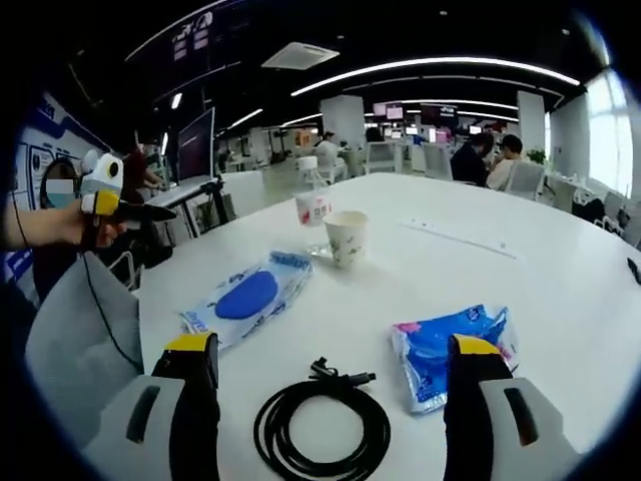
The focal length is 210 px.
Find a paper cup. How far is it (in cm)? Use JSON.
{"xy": [351, 246], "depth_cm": 31.6}
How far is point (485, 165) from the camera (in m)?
1.48
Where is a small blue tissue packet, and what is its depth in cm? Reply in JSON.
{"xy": [419, 343], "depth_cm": 17.2}
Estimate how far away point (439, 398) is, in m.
0.13
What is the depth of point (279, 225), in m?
0.55
